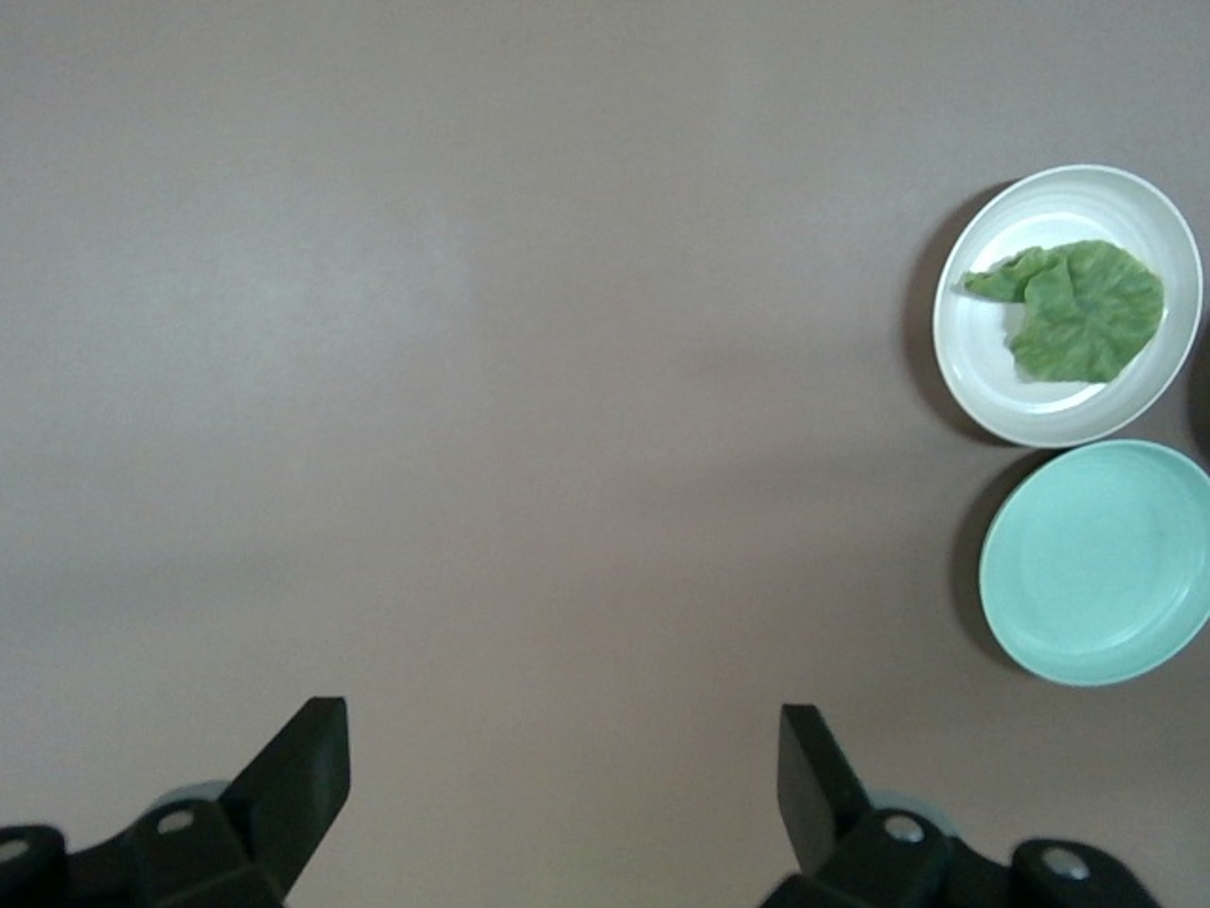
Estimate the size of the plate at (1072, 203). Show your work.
Real span ≈ 19.7 cm
Opposite edges: (964, 409), (1170, 203)
Apparent span = √((1170 - 964)² + (409 - 203)²) = 291 px
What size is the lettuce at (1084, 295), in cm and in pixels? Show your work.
Real span ≈ 10.8 cm
Opposite edges: (1010, 347), (1136, 259)
Apparent span = √((1136 - 1010)² + (347 - 259)²) = 154 px
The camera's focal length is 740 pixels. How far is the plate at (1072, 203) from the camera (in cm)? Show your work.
Depth = focal length × real span / apparent span = 740 × 19.7 / 291 = 50.1 cm
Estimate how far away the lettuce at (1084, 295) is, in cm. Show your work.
Depth = focal length × real span / apparent span = 740 × 10.8 / 154 = 51.9 cm
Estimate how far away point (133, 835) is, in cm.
10.4
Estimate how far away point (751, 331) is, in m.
0.539
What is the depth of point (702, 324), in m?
0.536
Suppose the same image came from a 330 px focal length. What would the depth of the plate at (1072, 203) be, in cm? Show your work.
Depth = focal length × real span / apparent span = 330 × 19.7 / 291 = 22.3 cm
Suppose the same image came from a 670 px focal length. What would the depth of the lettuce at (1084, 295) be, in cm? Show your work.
Depth = focal length × real span / apparent span = 670 × 10.8 / 154 = 47.0 cm
